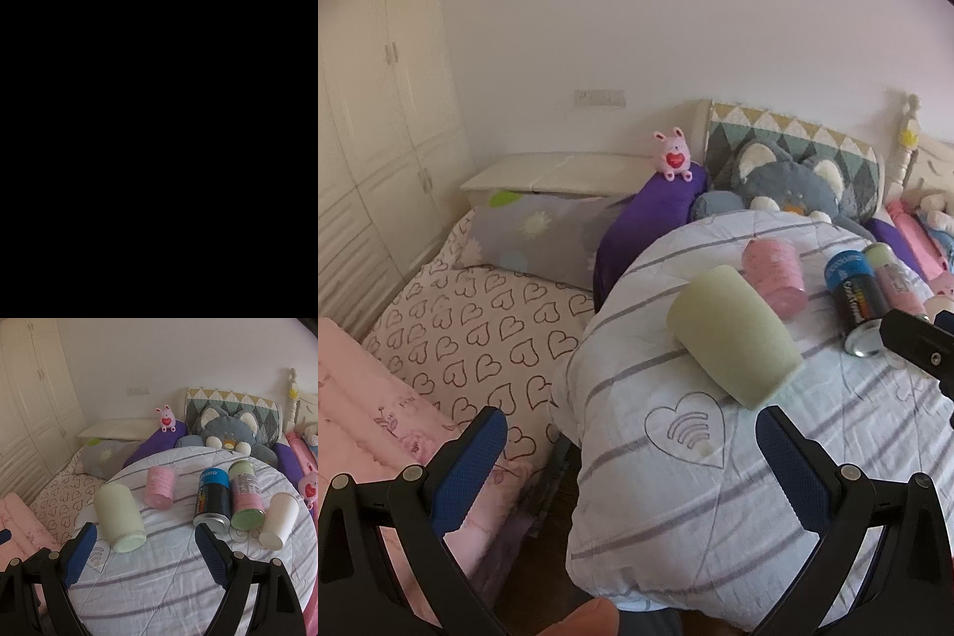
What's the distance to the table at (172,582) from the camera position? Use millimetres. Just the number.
188
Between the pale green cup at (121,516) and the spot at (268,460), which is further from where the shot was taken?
spot at (268,460)
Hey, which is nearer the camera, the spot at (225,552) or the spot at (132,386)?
spot at (225,552)
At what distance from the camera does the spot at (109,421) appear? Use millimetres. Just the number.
1560
